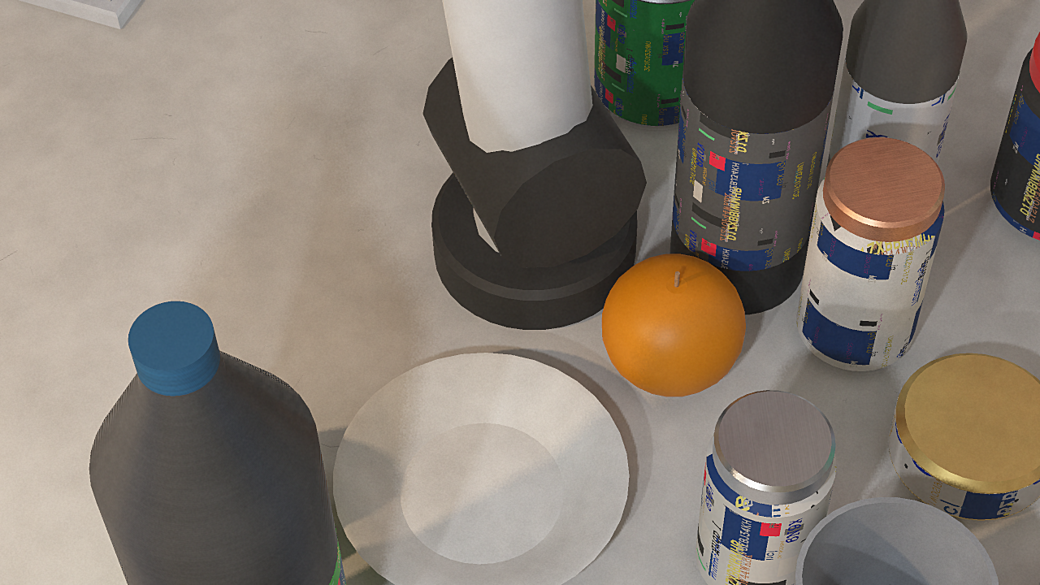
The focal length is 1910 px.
The can seen at column 969, row 436 — depth? Measure in inches. A rough figure will do. approximately 38 in
The bottle seen at column 210, row 466 and the jar seen at column 764, row 488: distance? Measure in inches. A rough figure will do. approximately 11 in
In the actual world, the can seen at column 969, row 436 is how far from the spot at pixel column 741, row 420? Measure in inches. A rough figure will do. approximately 6 in
the jar seen at column 764, row 488 or the bottle seen at column 210, row 466 nearer to camera the bottle
Quick sanity check: the spot at pixel column 604, row 183 more than 18 in out from the camera? yes
I'm trying to figure out if the spot at pixel column 192, row 5 or the spot at pixel column 908, row 28 is closer to the camera. Which? the spot at pixel column 908, row 28
What is the distance between the camera and the spot at pixel column 489, row 432? Measure in inches. A rough figure will do. approximately 40 in
What's the depth to the spot at pixel column 33, row 323? Measure in inches. A rough figure will do. approximately 42 in
